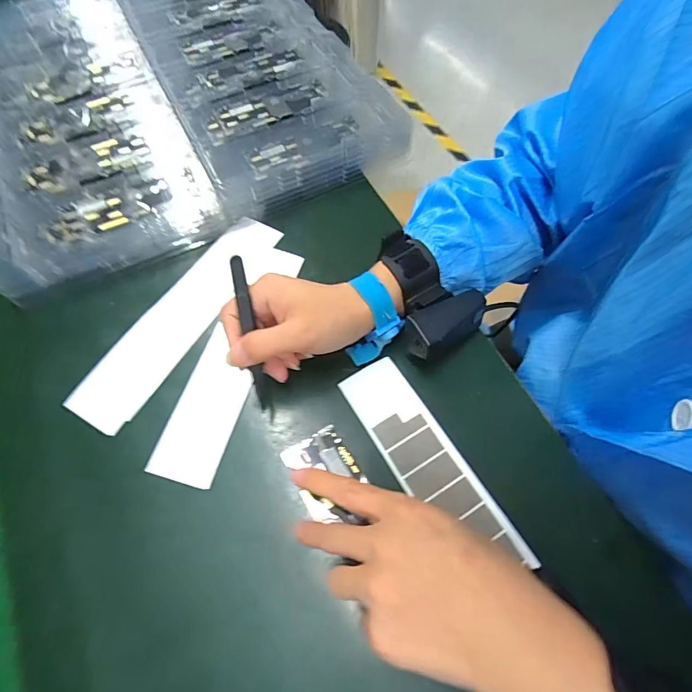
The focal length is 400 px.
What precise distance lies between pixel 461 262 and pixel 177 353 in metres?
0.248

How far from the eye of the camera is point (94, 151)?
0.415 m

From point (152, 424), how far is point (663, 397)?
0.352 meters

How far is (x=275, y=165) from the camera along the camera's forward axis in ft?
1.313

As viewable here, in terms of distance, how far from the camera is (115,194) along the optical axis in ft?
1.260

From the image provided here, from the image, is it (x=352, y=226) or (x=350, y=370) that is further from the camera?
(x=352, y=226)

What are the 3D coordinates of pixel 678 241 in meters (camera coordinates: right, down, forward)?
(0.175, -0.055, 0.213)

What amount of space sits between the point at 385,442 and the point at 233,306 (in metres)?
0.151

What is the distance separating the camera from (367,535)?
0.745ft

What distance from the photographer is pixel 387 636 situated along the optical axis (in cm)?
18.7

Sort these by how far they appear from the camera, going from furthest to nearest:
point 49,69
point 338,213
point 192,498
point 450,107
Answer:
point 450,107 → point 49,69 → point 338,213 → point 192,498

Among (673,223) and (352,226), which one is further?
(352,226)

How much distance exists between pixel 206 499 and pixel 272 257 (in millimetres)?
219

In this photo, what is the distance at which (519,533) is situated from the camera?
27.6 cm

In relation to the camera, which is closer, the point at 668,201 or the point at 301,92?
the point at 668,201

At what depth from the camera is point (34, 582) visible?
0.851 feet

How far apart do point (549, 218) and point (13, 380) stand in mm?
447

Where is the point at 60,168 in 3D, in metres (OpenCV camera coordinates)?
(-0.284, -0.176, 0.403)

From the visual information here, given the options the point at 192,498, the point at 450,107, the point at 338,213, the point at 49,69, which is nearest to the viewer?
the point at 192,498

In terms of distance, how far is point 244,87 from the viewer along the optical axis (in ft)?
1.493

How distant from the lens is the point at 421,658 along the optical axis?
18.2 centimetres

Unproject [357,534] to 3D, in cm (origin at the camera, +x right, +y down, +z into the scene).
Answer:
(0.7, 10.9, 23.3)
